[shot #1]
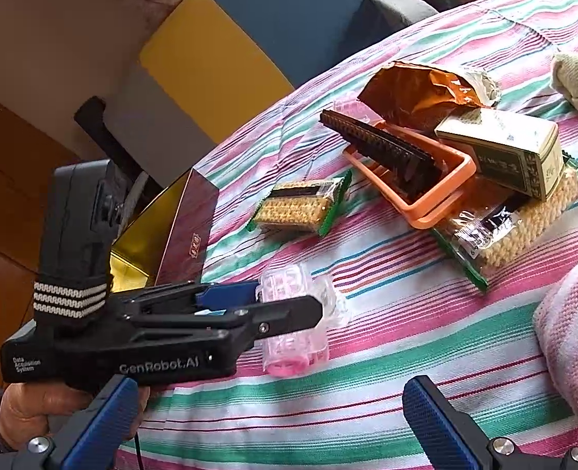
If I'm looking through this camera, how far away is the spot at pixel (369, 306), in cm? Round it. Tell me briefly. About 19 cm from the camera.
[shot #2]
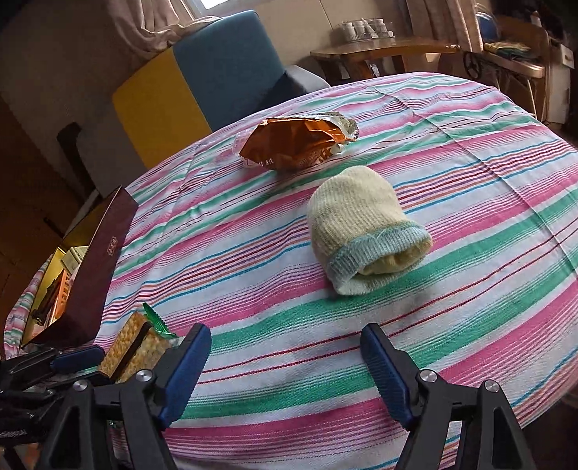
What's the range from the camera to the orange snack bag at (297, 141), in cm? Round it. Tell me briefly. Close to 21 cm.
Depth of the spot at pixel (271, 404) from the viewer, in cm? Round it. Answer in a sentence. It's 11 cm away.
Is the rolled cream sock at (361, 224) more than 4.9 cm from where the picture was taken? Yes.
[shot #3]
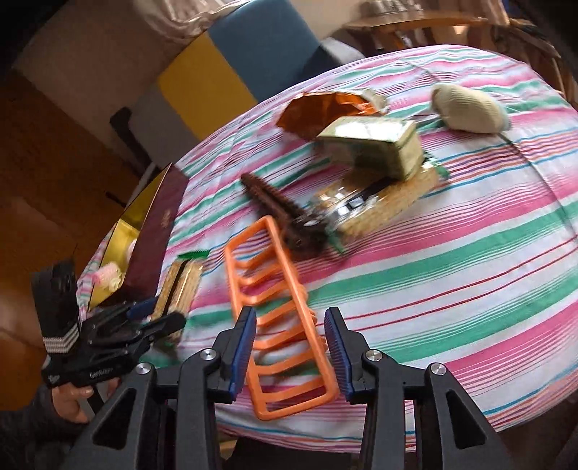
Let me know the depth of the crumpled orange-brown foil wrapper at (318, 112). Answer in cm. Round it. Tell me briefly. 18 cm, roughly.
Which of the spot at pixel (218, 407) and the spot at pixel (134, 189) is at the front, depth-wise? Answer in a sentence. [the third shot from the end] The spot at pixel (218, 407) is closer.
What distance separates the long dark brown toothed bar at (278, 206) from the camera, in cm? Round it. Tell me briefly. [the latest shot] Around 18 cm.
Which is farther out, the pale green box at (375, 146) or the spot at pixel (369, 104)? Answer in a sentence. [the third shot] The more distant is the spot at pixel (369, 104).
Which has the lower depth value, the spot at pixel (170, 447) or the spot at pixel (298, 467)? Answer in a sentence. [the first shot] Pretty sure it's the spot at pixel (298, 467).
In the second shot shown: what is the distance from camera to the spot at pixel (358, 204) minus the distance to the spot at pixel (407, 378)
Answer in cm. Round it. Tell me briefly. Just about 6 cm.
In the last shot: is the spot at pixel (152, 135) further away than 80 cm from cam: Yes.
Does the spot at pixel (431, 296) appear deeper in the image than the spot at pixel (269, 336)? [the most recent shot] No.
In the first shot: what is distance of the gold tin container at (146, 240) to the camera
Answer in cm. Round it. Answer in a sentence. The camera is 53 cm from the gold tin container at (146, 240).
